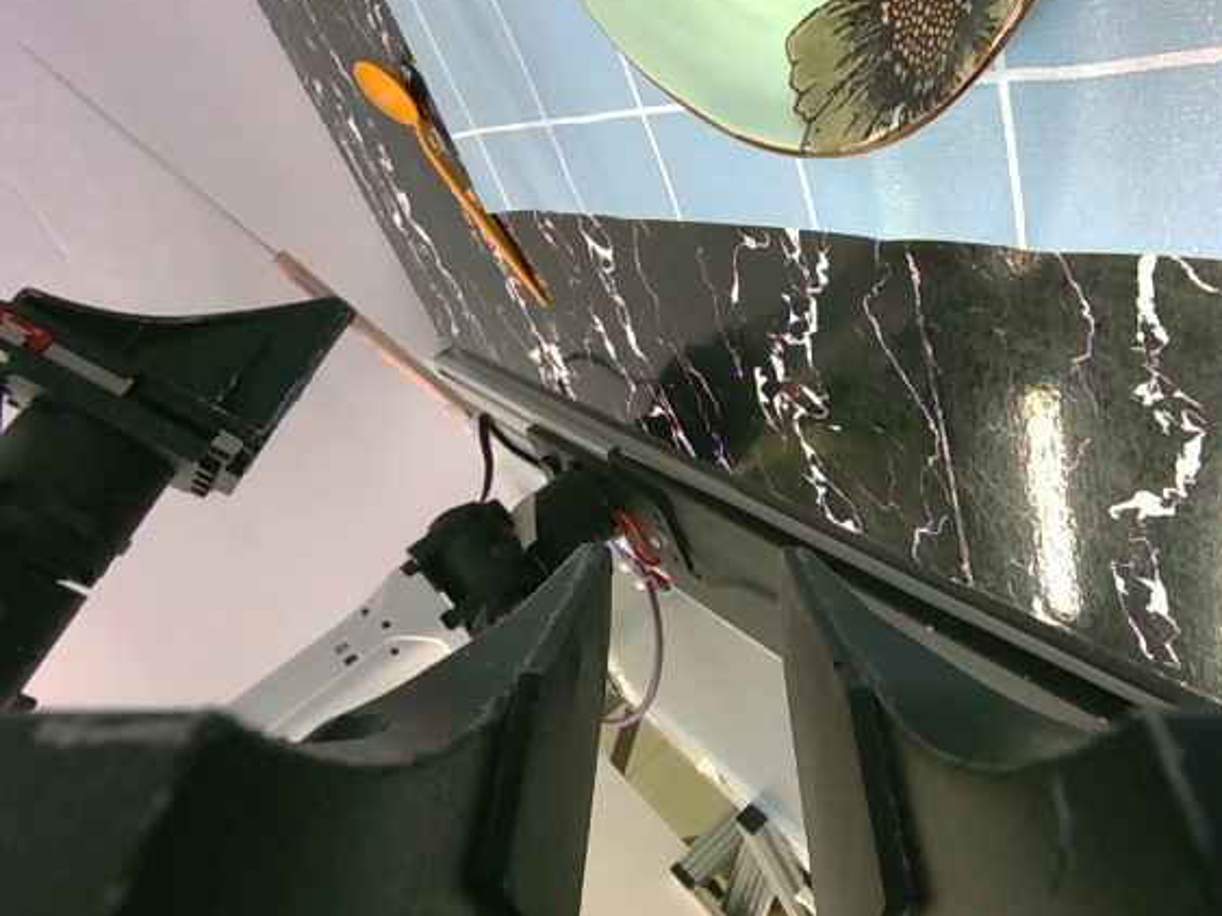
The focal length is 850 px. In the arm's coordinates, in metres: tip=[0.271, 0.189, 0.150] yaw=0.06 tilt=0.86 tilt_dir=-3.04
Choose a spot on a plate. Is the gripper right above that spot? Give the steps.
Plate: pixel (817, 35)
Where the gripper would land: (1128, 225)
Offset right in the picture ≈ -0.095 m
Offset up in the picture ≈ 0.016 m
Picture right, in the arm's axes = (cos(yaw), sin(yaw)) = (cos(0.06), sin(0.06)) = (0.998, 0.060)
Picture up, in the arm's axes = (-sin(yaw), cos(yaw)) = (-0.060, 0.998)
Move = offset right × picture right + offset up × picture up = -0.095 × (0.998, 0.060) + 0.016 × (-0.060, 0.998) = (-0.096, 0.010) m
New position = tip + move = (0.271, 0.189) + (-0.096, 0.010) = (0.175, 0.199) m
Length of the move = √((-0.096)² + 0.010²) = 0.097 m
Lined up (within 0.02 m)? 0.097 ≥ 0.02, so no
